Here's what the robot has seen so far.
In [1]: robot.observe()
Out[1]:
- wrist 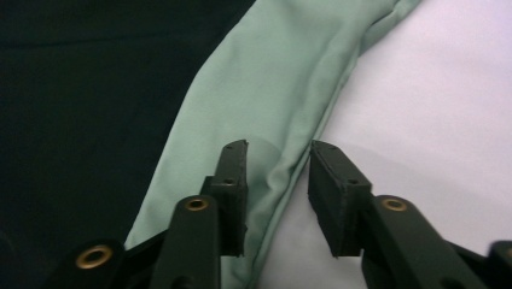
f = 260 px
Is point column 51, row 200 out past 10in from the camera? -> No.
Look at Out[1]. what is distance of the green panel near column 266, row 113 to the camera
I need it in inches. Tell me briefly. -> I'd estimate 5.1in.
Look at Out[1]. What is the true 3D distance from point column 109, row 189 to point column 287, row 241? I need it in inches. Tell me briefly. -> Straight line: 3.8in.
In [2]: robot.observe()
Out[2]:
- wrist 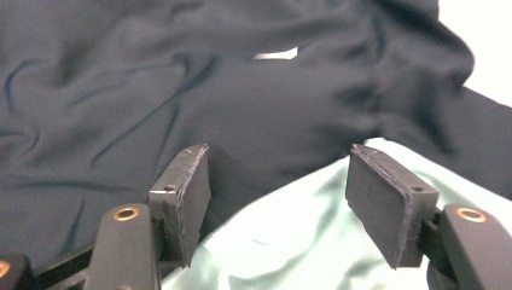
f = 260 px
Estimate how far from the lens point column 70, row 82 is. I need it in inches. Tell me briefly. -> Roughly 6.2in.
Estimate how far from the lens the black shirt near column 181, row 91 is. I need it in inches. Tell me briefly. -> 5.8in, roughly.
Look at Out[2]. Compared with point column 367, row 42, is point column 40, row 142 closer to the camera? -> Yes.
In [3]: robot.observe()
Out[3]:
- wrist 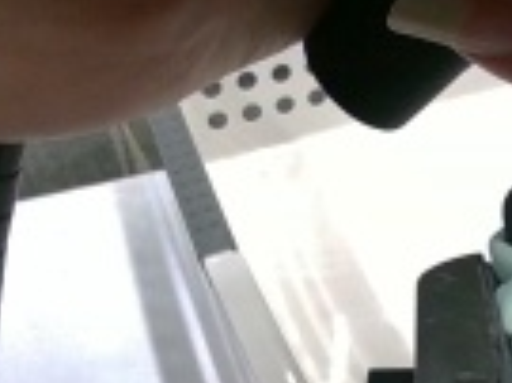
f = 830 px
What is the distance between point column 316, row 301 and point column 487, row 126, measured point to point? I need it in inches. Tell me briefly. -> They're about 5.1in apart.
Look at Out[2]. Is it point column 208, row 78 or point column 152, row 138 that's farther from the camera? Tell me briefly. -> Point column 208, row 78 sits farther back.
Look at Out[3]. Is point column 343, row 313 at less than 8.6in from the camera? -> No.
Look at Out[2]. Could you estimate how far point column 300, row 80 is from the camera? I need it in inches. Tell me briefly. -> The depth is 5.6in.
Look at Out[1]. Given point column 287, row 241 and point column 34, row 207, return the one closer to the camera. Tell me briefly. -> Point column 287, row 241 is in front.
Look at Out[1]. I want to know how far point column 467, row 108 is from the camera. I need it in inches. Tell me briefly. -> 5.4in or so.
